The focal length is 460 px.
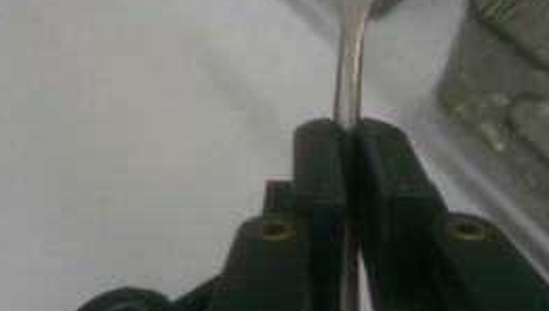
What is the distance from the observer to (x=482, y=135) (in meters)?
0.196

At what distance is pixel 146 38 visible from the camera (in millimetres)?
246

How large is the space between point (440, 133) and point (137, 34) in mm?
166

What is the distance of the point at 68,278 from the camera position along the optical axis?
22.1cm

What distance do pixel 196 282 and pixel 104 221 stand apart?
5.5cm

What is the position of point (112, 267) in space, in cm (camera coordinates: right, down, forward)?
(-7.4, 5.1, 21.8)

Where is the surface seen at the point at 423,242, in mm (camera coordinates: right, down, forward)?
(24, 14, 73)

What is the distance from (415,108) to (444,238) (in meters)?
0.155

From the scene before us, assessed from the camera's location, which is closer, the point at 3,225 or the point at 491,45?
the point at 491,45

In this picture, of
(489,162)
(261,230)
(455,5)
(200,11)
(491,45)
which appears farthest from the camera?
(200,11)

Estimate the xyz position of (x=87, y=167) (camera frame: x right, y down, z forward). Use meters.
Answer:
(-0.092, 0.005, 0.233)

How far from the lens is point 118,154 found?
232 millimetres

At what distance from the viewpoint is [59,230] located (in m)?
0.227

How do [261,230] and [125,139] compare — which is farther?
[125,139]

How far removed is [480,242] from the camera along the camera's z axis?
0.219 ft

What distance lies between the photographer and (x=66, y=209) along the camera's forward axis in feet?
0.752

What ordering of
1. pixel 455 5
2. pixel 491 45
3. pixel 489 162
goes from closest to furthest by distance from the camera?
pixel 491 45, pixel 489 162, pixel 455 5

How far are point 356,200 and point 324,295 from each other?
2.1 centimetres

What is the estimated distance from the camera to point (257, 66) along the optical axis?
23.2 cm

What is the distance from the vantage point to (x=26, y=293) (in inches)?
8.75

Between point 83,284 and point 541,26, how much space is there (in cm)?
25.0

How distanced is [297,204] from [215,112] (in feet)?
0.521

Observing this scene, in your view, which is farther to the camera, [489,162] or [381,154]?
[489,162]
